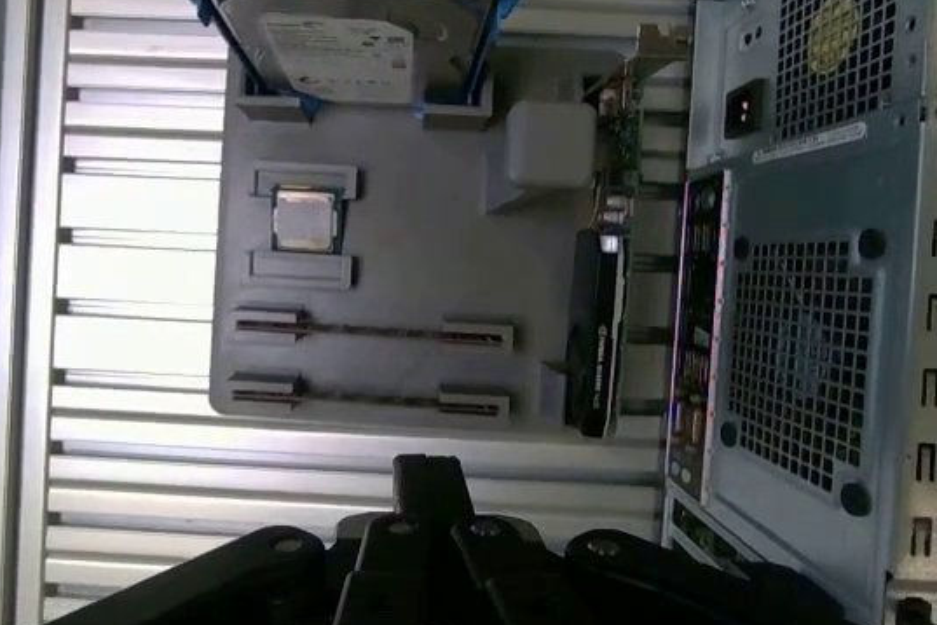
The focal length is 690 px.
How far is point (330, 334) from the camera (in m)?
0.368
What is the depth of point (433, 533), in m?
0.116
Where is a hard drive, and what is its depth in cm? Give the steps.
Pixel: (334, 16)
Endpoints: (196, 5), (499, 26)
Span in the image = sqrt((499 - 196)**2 + (26 - 5)**2) = 304 px
Physical span ~ 11.0 cm
Distance from the camera = focal length * physical span / span in the image = 690 * 11.0 / 304 = 25.0 cm
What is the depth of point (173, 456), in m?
0.379
